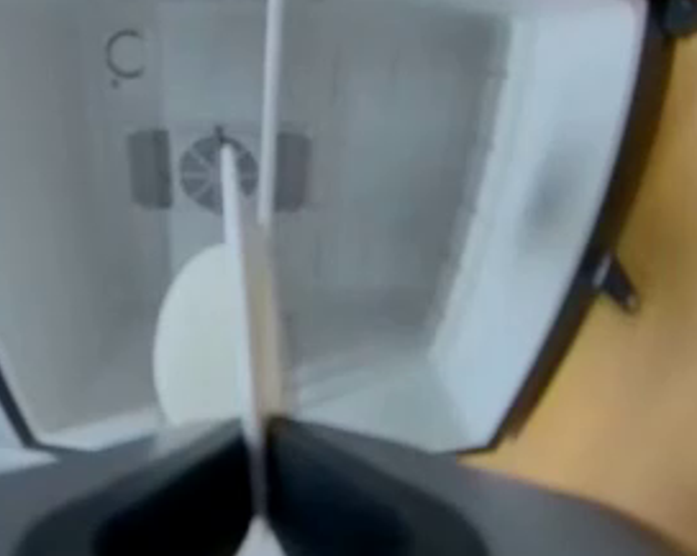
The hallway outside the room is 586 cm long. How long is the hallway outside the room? The hallway is 586 cm long.
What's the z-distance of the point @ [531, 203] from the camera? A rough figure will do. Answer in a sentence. In this image, the depth of the point @ [531, 203] is roughly 294 mm.
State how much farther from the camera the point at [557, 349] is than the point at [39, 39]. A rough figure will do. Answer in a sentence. From the viewpoint, the point at [557, 349] is farther than the point at [39, 39] by approximately 111 mm.
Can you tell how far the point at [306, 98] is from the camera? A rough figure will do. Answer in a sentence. As far as I can tell, the point at [306, 98] is 350 mm from the camera.
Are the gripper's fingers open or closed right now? They look closed or nearly closed, with their tips close together.
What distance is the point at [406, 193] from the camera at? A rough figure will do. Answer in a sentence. From the viewpoint of this photo, the point at [406, 193] is 426 mm away.
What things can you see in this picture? I can see dark gripper fingers, a pale-walled container with a round vent-like grille inside, a white rounded object, thin pale upright pieces and a tan surface.
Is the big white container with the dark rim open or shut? It's open.
